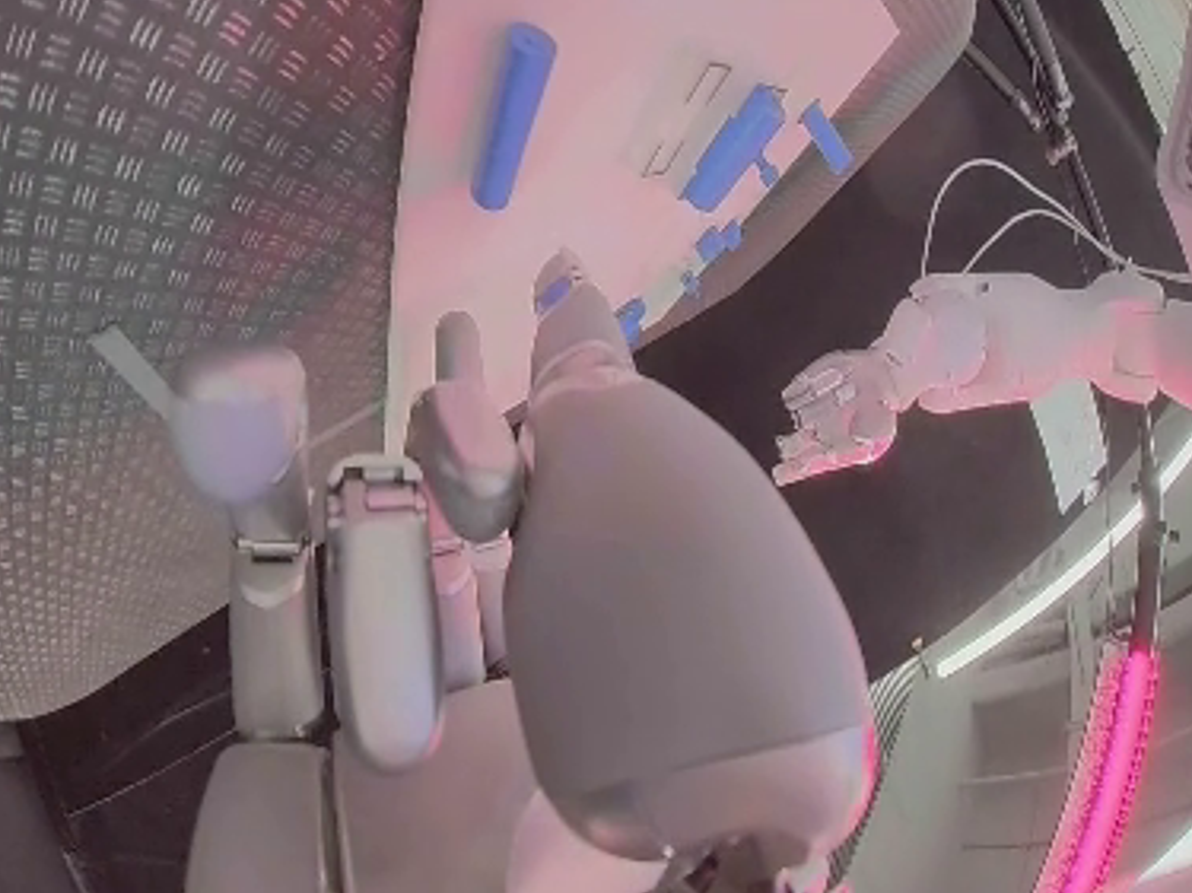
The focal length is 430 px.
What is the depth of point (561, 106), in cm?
13.4
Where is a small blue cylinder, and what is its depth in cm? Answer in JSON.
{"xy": [529, 55], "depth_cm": 9.4}
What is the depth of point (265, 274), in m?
0.116
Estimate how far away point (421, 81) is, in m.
0.096
